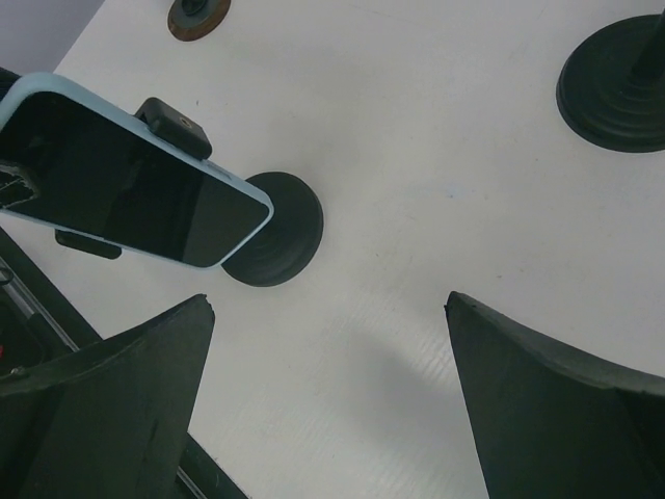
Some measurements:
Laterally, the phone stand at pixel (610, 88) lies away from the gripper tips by 21.3 centimetres right.
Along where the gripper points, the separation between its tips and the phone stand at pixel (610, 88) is 21.2 centimetres.
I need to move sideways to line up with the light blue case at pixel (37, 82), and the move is 11.5 centimetres left.
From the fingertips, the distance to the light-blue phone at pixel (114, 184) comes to 13.5 centimetres.
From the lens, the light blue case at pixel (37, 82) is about 15.8 centimetres away.
